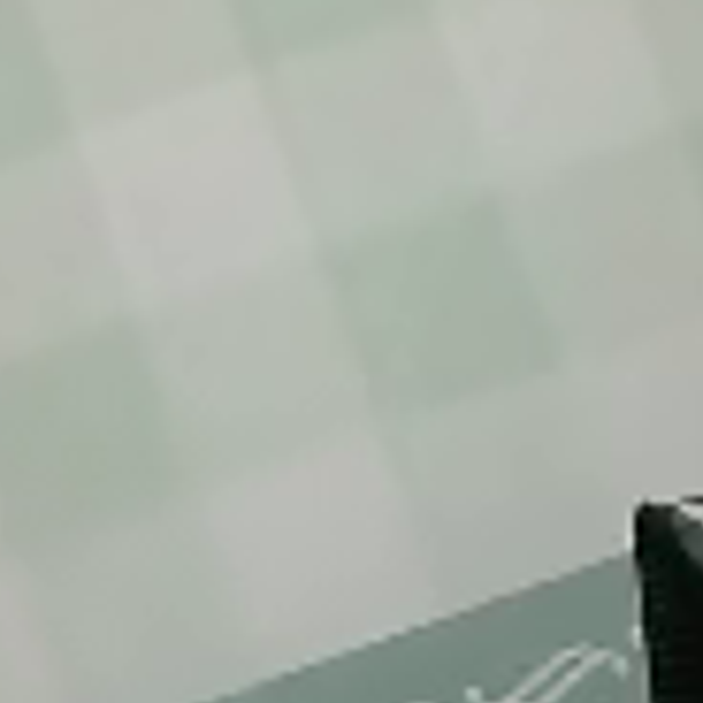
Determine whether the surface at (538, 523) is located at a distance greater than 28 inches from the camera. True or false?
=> false
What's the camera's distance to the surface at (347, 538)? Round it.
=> about 14 inches
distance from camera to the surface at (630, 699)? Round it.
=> about 14 inches
